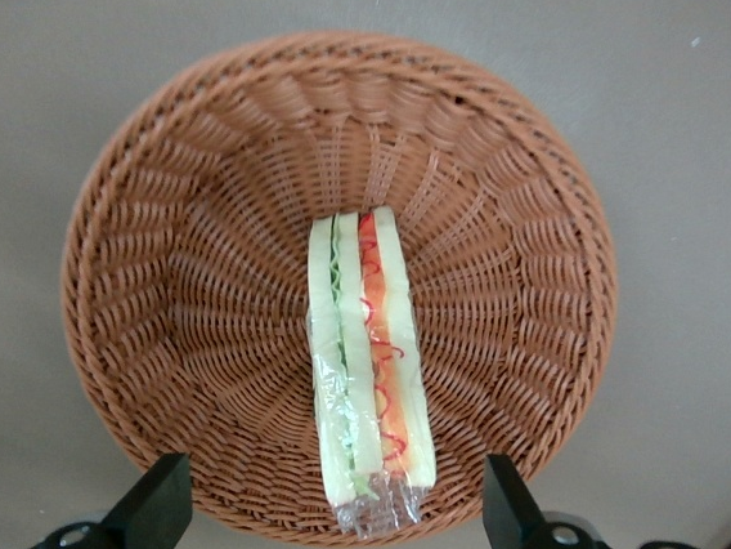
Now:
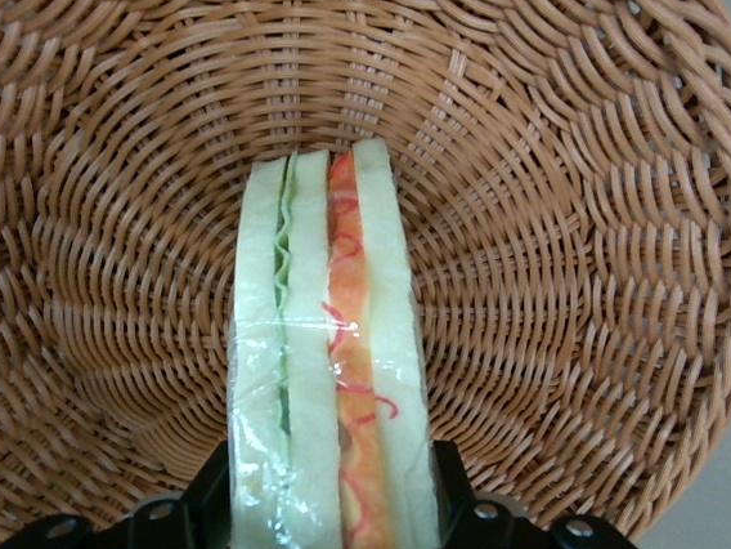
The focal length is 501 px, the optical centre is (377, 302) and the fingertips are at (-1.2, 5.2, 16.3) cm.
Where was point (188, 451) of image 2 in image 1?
[257, 408]
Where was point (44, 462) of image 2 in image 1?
[166, 411]
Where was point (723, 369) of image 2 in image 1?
[592, 340]
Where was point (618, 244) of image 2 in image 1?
[533, 267]
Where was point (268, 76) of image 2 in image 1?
[322, 170]
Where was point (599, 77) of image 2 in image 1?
[510, 175]
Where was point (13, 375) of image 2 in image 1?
[151, 354]
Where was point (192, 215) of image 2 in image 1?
[273, 251]
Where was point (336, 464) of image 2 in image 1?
[372, 381]
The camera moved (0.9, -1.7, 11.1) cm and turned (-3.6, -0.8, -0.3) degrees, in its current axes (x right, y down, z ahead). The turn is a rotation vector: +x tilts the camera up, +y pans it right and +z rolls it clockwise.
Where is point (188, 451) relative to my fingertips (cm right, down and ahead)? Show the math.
Match in image 1: (257, 408)
Lens distortion: small
With the camera's turn undone = (257, 408) rotated by (3.6, 0.8, 0.3) degrees = (265, 375)
Parallax in x = 265 − 188 = 77 px
Pixels from centre = 265 − 377 = -112 px
Depth = (focal length × move right − pixels from centre × move ahead) ÷ parallax = (501 × 0.9 − (-112) × 11.1) ÷ 77 = (450.9 − (-1243.2)) ÷ 77 = 1694.1 ÷ 77 = 22.0 cm
Right of the camera = (x − centre x) × depth ÷ focal length = (188 − 377) × 22.0 ÷ 501 = -8.3 cm
Down from the camera = (y − centre y) × depth ÷ focal length = (451 − 302) × 22.0 ÷ 501 = 6.5 cm
Offset = (right, down, depth) − fingertips = (-8.3, 6.5, 22.0) − (-1.2, 5.2, 16.3) = (-7.1, 1.3, 5.7) cm
Would the fingertips close on that exact spot? no
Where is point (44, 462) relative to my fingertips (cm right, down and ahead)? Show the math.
Match in image 1: (166, 411)
Lens distortion: small
With the camera's turn undone = (166, 411) rotated by (3.6, 0.8, 0.3) degrees = (176, 377)
Parallax in x = 176 − 44 = 132 px
Pixels from centre = 176 − 377 = -201 px
Depth = (focal length × move right − pixels from centre × move ahead) ÷ parallax = (501 × 0.9 − (-201) × 11.1) ÷ 132 = (450.9 − (-2231.1)) ÷ 132 = 2682 ÷ 132 = 20.3 cm
Right of the camera ≈ -13.7 cm
Down from the camera ≈ 6.5 cm
Offset = (right, down, depth) − fingertips = (-13.7, 6.5, 20.3) − (-1.2, 5.2, 16.3) = (-12.5, 1.3, 4.0) cm
Would the fingertips close on that exact spot? no
